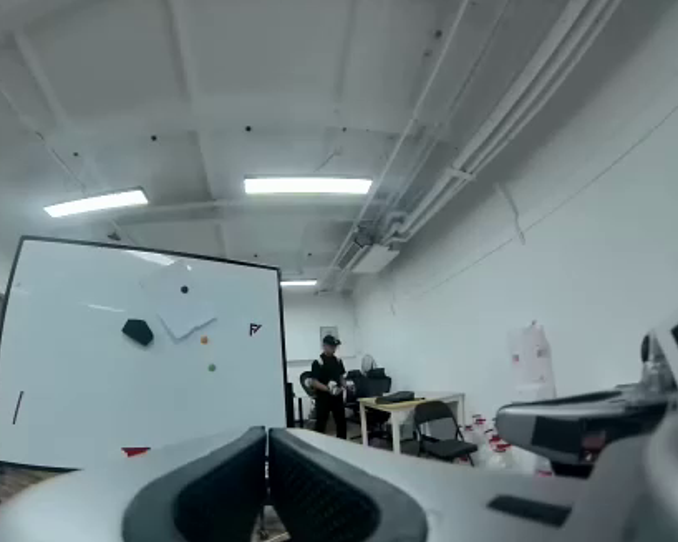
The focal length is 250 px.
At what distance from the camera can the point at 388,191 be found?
3.834 m

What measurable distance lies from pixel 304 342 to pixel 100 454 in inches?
211.72

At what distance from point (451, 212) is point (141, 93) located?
12.970 ft

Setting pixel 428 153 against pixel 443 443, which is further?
pixel 428 153

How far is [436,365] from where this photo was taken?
3543mm

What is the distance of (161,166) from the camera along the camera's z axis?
2.602 metres

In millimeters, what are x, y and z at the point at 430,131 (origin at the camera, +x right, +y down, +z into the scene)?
(1090, -1579, 2796)

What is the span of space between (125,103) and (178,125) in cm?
62.7

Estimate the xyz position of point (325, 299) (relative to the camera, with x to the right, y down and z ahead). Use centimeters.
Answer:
(-32.3, 71.1, 639.2)

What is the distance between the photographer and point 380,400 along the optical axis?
297.9cm

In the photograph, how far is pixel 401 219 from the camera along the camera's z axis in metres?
3.574

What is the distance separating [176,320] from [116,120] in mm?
2742

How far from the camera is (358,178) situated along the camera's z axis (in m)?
2.452

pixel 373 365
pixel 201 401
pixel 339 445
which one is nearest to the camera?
pixel 339 445

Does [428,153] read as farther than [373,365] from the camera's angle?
No

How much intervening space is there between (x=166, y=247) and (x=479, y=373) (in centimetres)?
526.3

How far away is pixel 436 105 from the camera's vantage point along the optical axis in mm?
2582

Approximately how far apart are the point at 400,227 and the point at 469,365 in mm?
1966

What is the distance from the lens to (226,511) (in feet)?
0.184

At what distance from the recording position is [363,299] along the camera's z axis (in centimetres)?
596.6

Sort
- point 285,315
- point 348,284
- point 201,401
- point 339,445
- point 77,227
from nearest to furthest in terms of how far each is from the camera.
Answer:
point 339,445
point 201,401
point 77,227
point 285,315
point 348,284

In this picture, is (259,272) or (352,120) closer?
(259,272)

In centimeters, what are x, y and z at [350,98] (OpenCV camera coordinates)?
(20.6, -182.7, 250.6)
